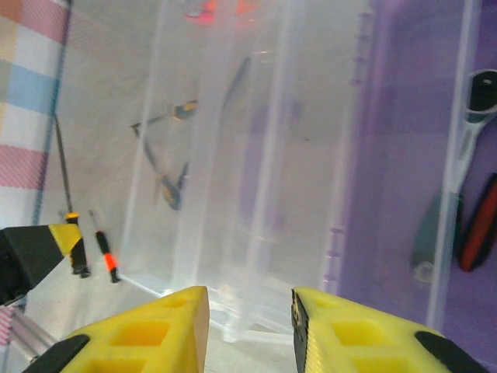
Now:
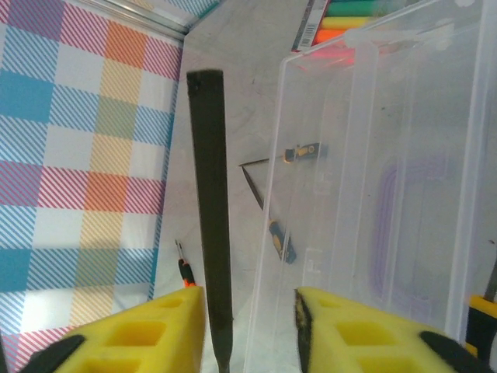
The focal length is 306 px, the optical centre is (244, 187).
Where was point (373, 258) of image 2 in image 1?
[247, 192]
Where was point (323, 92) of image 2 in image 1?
[210, 54]
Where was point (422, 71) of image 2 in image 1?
[285, 37]
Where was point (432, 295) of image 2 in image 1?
[289, 213]
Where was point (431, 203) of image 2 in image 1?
[289, 140]
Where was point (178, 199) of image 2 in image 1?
[63, 168]
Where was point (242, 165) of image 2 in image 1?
[134, 126]
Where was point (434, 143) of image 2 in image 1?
[292, 94]
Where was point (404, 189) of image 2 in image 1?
[271, 132]
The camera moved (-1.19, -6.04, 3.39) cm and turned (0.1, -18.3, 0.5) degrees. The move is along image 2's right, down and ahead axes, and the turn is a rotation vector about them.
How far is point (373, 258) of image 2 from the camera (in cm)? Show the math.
Match in image 1: (247, 192)
Lens distortion: small
Without the rotation = (247, 192) rotated by (-0.1, 18.3, -0.5) degrees = (349, 192)
Shift in y = 192 - 258 = -66 px
Pixels from centre = 192 - 187 = 5 px
Depth = (focal length * move down - pixels from centre * move ahead) / shift = (306 * (-6.04) - 5 * 3.39) / (-66) = (-1848.24 - 16.95) / (-66) = -1865.19 / (-66) = 28.3 cm
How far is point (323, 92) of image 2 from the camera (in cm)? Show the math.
Match in image 1: (210, 54)
Lens distortion: small
Without the rotation = (210, 54) rotated by (-0.1, 18.3, -0.5) degrees = (308, 52)
Shift in y = 52 - 92 = -40 px
Pixels from centre = 52 - 187 = -135 px
Depth = (focal length * move down - pixels from centre * move ahead) / shift = (306 * (-6.04) - (-135) * 3.39) / (-40) = (-1848.24 - (-457.65)) / (-40) = -1390.59 / (-40) = 34.8 cm
